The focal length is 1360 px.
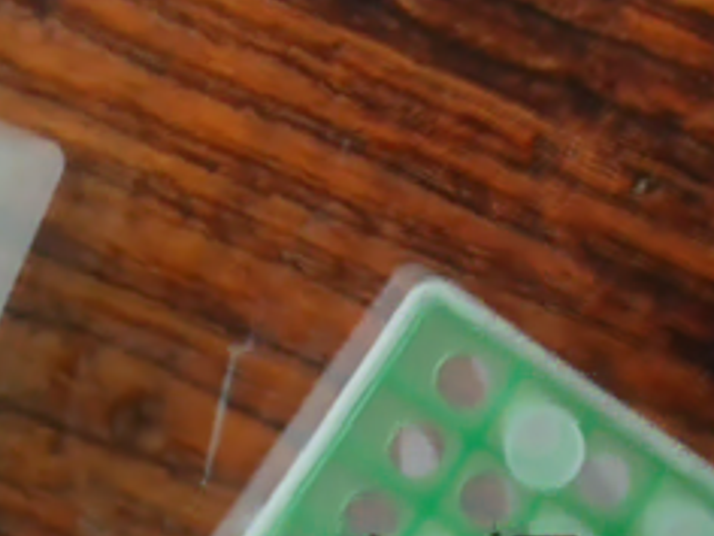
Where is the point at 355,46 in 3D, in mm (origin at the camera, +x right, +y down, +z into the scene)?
(-1, -66, 406)

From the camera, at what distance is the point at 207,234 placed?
410mm

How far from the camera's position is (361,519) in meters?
0.281

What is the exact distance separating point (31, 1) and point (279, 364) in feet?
0.424

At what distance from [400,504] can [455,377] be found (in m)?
0.028

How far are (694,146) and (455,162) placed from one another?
2.89 inches

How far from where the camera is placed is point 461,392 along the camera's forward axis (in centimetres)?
27.9

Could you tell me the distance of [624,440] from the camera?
11.08 inches

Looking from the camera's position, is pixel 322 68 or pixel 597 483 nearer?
pixel 597 483

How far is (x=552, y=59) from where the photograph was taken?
0.407 m

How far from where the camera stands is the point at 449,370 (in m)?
0.280

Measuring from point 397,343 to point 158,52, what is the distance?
160 millimetres

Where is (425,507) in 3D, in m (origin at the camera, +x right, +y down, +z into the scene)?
(0.014, 0.048, 0.279)

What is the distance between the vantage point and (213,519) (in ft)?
1.367

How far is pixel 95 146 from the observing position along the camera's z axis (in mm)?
408

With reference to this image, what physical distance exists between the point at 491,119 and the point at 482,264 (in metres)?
0.044

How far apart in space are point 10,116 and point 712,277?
8.47 inches

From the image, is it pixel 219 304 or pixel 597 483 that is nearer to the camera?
pixel 597 483

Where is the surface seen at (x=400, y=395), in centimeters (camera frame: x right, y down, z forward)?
(0.9, 2.6, 28.1)

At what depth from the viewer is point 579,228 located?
0.411m

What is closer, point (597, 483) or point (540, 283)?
point (597, 483)
